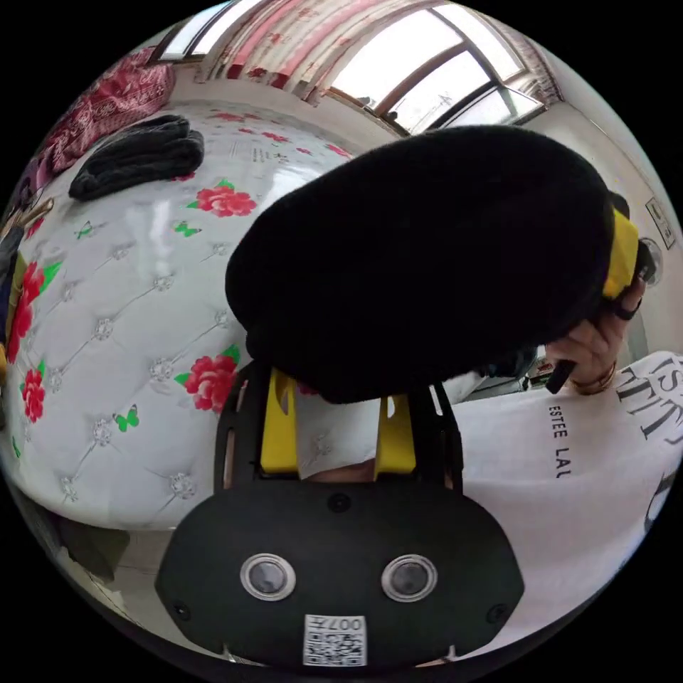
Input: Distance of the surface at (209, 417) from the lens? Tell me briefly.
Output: Somewhere near 310 millimeters.
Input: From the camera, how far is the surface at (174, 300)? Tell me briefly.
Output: Around 340 millimeters.
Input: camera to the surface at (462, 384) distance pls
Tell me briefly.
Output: Somewhere near 892 millimeters.
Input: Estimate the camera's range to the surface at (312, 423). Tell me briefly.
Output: The depth is 417 millimeters.
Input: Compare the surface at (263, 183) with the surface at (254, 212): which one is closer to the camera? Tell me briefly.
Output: It looks like the surface at (254, 212) is nearer.
